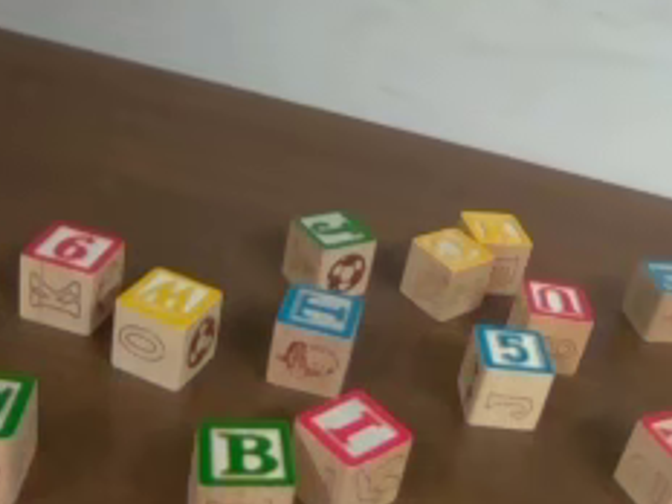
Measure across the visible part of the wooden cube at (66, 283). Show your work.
Actual size ≈ 4.0 cm
Opposite edges: (56, 324), (82, 226)
Size in pixels = √((82 - 56)² + (324 - 226)²) = 101 px
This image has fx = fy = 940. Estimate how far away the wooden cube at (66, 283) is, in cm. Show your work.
Depth = focal length × actual size / size in pixels = 940 × 4.0 / 101 = 37.2 cm
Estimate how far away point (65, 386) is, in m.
0.35
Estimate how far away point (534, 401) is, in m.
0.38
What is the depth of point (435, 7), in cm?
58.4
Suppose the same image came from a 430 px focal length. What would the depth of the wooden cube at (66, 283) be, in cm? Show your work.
Depth = focal length × actual size / size in pixels = 430 × 4.0 / 101 = 17.0 cm
